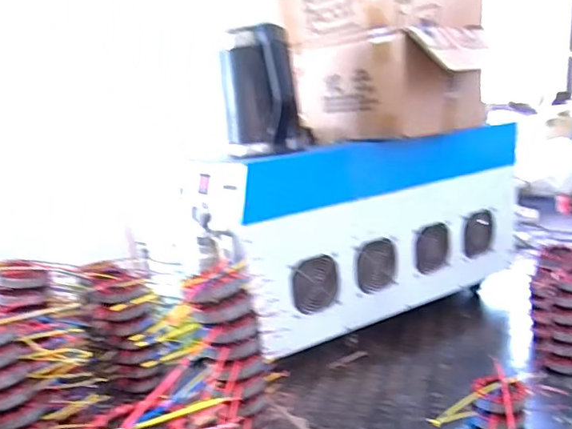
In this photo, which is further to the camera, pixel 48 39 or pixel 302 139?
pixel 48 39

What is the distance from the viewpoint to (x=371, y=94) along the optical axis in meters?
1.068

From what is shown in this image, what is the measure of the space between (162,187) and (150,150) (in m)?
0.137

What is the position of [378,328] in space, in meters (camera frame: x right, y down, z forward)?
(0.217, 0.268, 1.206)

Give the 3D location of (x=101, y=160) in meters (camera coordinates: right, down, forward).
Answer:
(-0.666, -0.179, 2.066)

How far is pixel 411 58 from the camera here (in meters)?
0.980

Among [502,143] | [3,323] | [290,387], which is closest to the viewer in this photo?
[3,323]

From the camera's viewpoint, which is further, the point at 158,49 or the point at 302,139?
the point at 158,49

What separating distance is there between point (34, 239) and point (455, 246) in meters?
1.585

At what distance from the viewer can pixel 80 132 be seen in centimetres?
205.0

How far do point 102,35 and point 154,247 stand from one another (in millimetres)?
723

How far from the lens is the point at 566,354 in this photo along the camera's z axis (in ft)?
2.997

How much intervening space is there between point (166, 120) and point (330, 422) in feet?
4.643

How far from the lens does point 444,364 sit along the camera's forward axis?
100.6 cm

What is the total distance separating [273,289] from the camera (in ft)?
3.245

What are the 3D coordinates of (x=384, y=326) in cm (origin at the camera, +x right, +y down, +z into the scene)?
(23.3, 26.4, 121.5)

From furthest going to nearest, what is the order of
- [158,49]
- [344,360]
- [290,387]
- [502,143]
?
1. [158,49]
2. [502,143]
3. [344,360]
4. [290,387]

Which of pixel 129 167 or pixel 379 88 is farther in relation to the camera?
pixel 129 167

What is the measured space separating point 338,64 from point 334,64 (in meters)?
0.012

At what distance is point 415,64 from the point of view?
98.3 cm

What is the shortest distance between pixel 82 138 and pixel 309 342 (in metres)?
1.381

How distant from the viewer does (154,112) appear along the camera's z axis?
6.591 ft

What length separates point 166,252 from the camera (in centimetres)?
207.0
